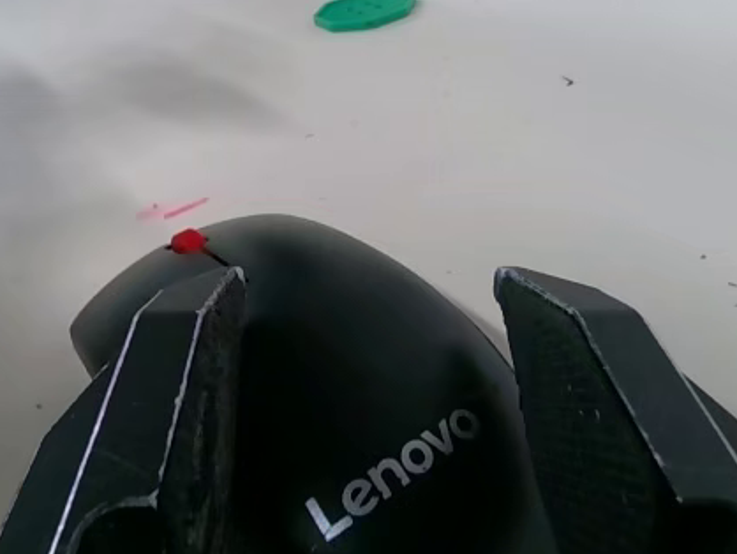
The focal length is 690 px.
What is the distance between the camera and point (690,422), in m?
Approximately 0.066 m
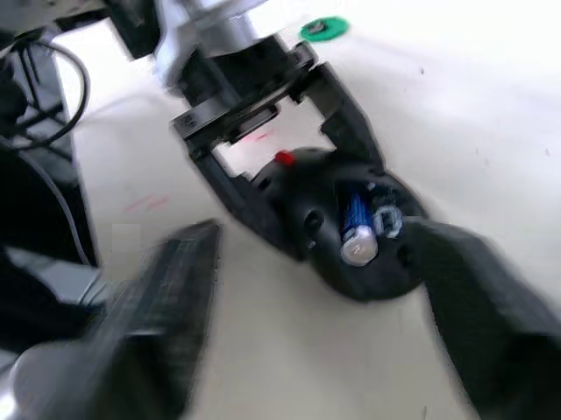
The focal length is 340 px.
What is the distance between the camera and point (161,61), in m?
Approximately 0.165 m
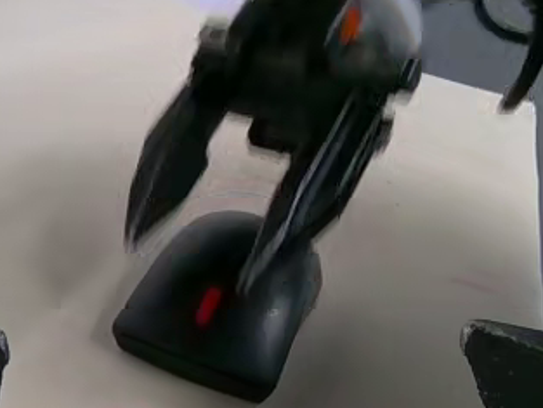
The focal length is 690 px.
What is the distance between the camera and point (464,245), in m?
Approximately 0.384 m
